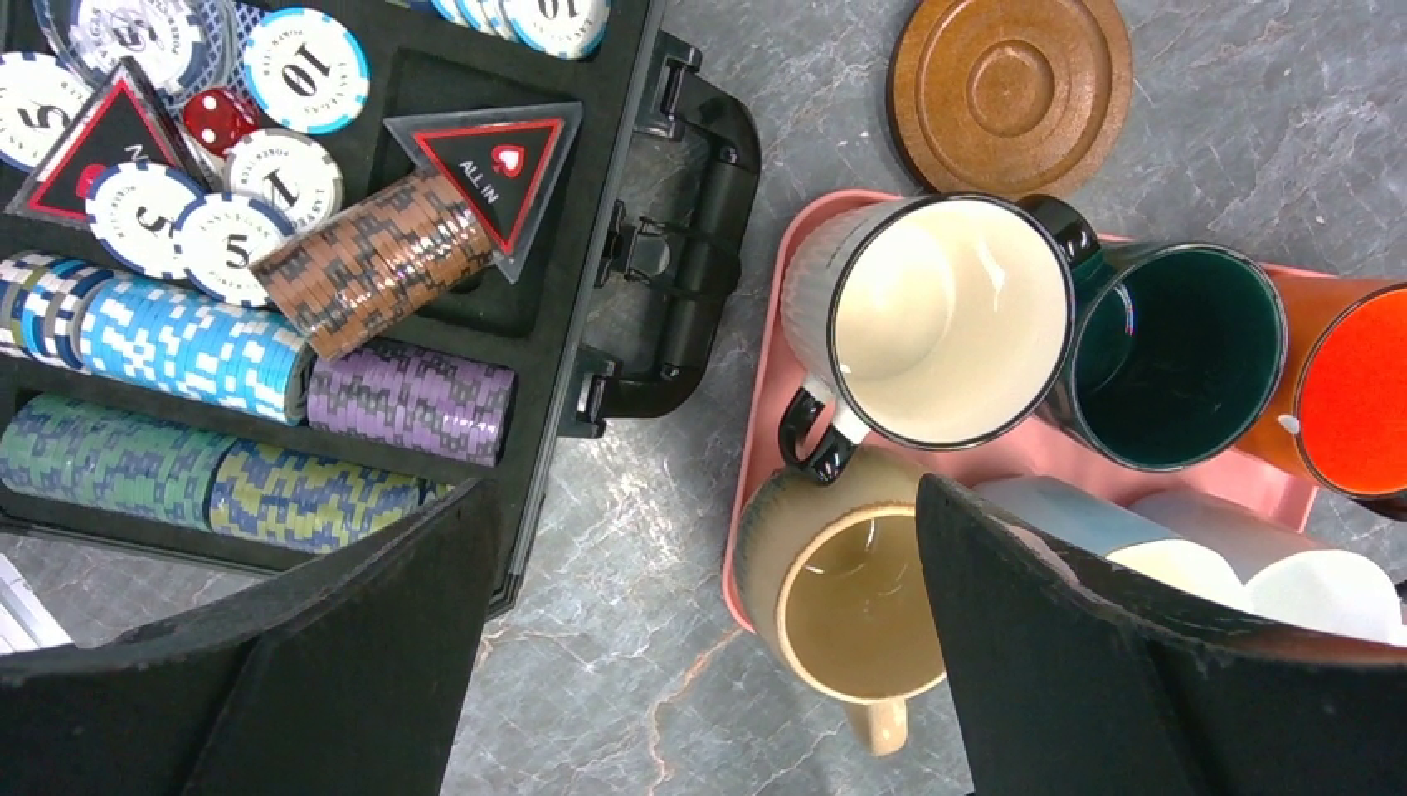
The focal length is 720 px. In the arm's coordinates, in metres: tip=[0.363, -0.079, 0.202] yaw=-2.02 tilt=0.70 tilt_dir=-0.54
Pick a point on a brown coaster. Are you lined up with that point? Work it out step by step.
Brown coaster: at (1009, 70)
Spot straight below the gripper: (677, 371)
Gap right in the picture ≈ 0.149 m
Gap up in the picture ≈ 0.131 m
Picture right, in the arm's axes = (cos(yaw), sin(yaw)) = (cos(-2.02), sin(-2.02)) = (-0.434, -0.901)
Picture up, in the arm's axes = (-sin(yaw), cos(yaw)) = (0.901, -0.434)
Move = gap right * picture right + gap up * picture up = 0.149 * (-0.434, -0.901) + 0.131 * (0.901, -0.434) = (0.053, -0.191) m
Target = tip + move = (0.363, -0.079) + (0.053, -0.191) = (0.416, -0.270) m
Length of the move = sqrt(0.053^2 + (-0.191)^2) = 0.198 m
Lined up (within 0.02 m)? 0.198 >= 0.02, so no
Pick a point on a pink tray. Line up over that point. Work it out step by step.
Pink tray: at (1032, 451)
Spot straight below the gripper: (677, 371)
Gap right in the picture ≈ 0.180 m
Gap up in the picture ≈ -0.048 m
Picture right, in the arm's axes = (cos(yaw), sin(yaw)) = (cos(-2.02), sin(-2.02)) = (-0.434, -0.901)
Picture up, in the arm's axes = (-sin(yaw), cos(yaw)) = (0.901, -0.434)
Move = gap right * picture right + gap up * picture up = 0.180 * (-0.434, -0.901) + (-0.048) * (0.901, -0.434) = (-0.121, -0.141) m
Target = tip + move = (0.363, -0.079) + (-0.121, -0.141) = (0.242, -0.220) m
Length of the move = sqrt((-0.121)^2 + (-0.141)^2) = 0.186 m
Lined up before moving (within 0.02 m)? 0.186 >= 0.02, so no
